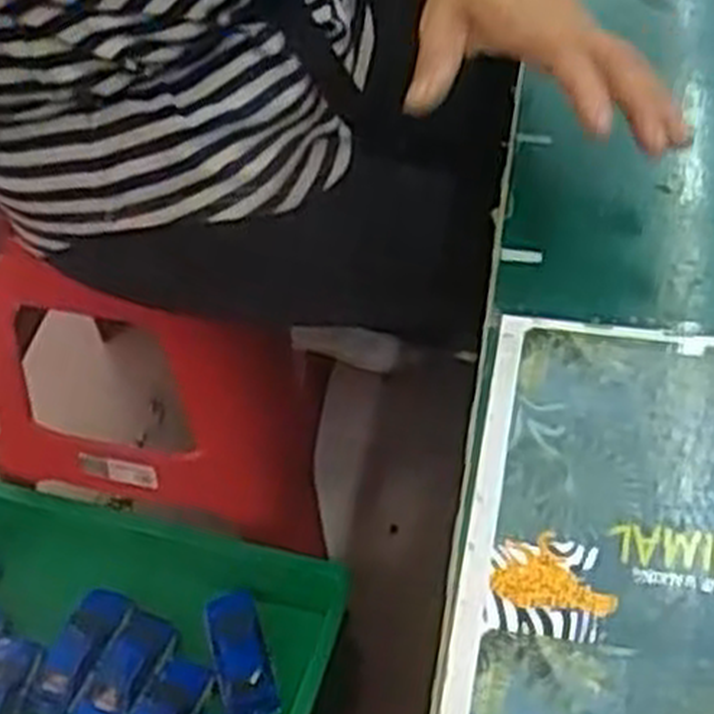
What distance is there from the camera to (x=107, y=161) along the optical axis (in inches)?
29.86

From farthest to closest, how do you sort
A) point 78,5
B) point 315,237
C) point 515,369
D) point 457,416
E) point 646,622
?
point 457,416 > point 315,237 > point 78,5 > point 515,369 > point 646,622

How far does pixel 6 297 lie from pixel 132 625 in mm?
346

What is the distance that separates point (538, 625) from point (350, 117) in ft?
1.764

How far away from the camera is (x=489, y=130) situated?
2.776 ft

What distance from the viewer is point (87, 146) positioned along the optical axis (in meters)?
0.753

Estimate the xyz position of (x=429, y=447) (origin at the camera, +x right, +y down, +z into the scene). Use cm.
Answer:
(8.1, 10.0, 126.2)

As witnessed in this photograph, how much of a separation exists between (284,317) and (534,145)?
0.346 meters

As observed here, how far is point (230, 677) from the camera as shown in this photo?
1.071 meters

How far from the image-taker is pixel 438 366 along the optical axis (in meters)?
1.222

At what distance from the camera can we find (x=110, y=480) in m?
1.129

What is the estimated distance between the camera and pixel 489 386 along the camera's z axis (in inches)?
18.48

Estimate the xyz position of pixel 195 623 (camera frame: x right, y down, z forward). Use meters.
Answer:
(-0.168, 0.278, 1.194)

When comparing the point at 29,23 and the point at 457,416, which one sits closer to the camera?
the point at 29,23

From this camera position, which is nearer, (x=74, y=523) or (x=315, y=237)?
(x=315, y=237)

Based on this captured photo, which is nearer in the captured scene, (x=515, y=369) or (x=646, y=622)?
(x=646, y=622)

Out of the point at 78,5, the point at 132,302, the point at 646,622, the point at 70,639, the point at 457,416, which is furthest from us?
the point at 457,416

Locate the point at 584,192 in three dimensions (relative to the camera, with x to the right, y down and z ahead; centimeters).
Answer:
(11.4, -8.2, 56.7)

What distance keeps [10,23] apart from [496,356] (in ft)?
1.295

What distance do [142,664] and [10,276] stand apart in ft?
1.284

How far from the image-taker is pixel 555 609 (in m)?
0.396

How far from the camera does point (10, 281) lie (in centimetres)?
94.8

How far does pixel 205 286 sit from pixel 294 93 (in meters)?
0.152
